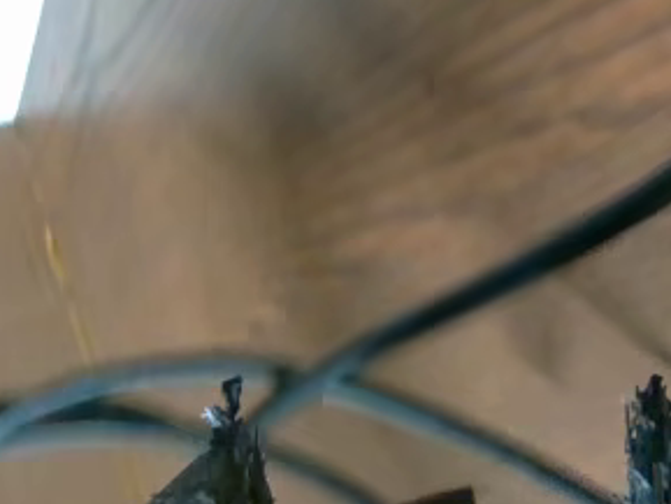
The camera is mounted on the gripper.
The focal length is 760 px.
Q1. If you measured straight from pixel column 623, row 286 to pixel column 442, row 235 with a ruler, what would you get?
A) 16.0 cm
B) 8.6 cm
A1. B

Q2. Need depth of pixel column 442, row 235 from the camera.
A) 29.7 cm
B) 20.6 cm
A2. A

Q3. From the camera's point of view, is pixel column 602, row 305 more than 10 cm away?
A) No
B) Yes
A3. B

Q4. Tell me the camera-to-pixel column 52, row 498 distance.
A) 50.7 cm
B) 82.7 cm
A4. B

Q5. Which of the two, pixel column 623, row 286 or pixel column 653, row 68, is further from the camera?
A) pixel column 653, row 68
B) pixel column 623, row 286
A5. B

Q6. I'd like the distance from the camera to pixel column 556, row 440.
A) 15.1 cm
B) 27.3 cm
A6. B

